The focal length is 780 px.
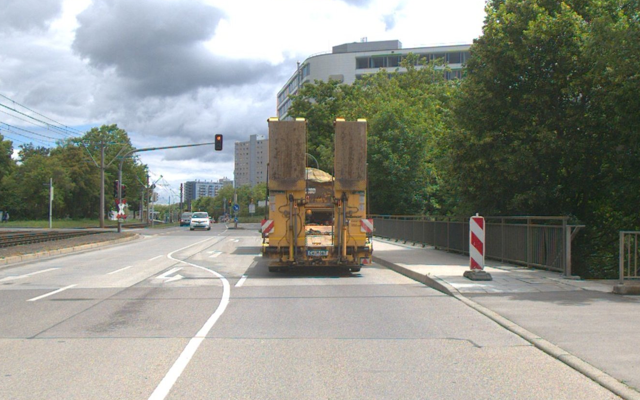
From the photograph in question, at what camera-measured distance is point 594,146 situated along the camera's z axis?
20861 mm

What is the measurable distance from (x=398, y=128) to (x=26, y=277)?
38440 millimetres

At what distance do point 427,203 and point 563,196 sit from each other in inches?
1378

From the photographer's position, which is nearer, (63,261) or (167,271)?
(167,271)

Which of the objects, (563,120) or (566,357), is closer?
(566,357)

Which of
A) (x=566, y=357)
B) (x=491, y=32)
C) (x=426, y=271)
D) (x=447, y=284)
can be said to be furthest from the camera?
(x=491, y=32)

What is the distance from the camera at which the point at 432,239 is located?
29.8m

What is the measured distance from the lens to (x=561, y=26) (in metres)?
21.0

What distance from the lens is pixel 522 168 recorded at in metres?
21.8

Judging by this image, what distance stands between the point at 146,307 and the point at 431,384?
6.59 metres

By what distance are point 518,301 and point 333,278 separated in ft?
19.7

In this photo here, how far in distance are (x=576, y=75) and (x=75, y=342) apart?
1715 centimetres

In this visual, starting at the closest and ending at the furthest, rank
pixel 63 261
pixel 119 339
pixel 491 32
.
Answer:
pixel 119 339 → pixel 491 32 → pixel 63 261

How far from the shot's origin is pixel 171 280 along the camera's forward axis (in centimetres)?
1732

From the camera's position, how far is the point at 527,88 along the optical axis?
22.6 meters

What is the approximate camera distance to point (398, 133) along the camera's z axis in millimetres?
52973

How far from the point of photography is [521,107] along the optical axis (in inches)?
909

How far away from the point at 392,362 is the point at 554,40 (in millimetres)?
15496

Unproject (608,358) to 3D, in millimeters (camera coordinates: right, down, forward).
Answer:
(2911, 1527, 7831)

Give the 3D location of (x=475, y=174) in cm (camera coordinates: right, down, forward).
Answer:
(453, -71, 2278)

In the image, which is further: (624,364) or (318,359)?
(318,359)

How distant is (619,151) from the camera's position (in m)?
21.4

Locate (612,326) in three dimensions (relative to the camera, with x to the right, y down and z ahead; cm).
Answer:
(371, 153, 982)
